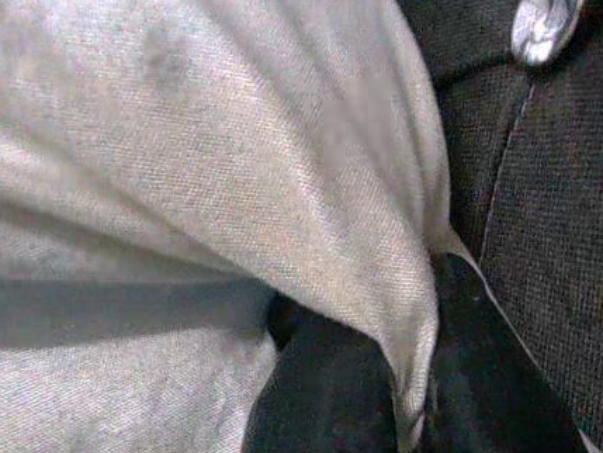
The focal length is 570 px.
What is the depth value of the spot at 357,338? 66mm
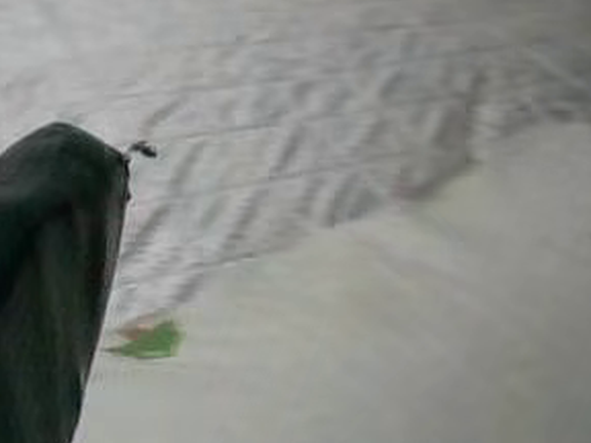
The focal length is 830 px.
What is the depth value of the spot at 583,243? 507mm
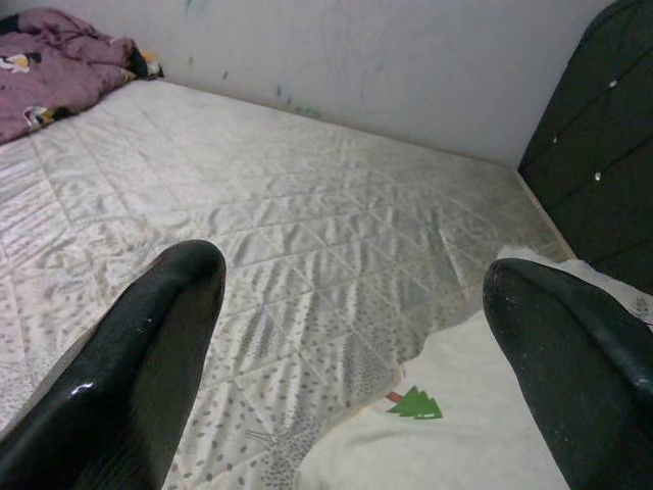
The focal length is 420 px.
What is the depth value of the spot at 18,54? 1160mm
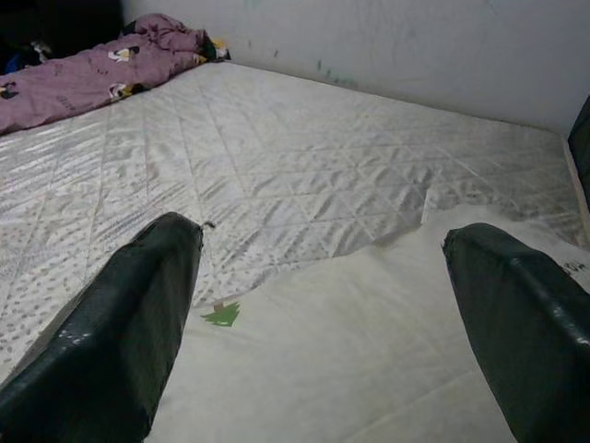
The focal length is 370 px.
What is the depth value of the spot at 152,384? 73mm
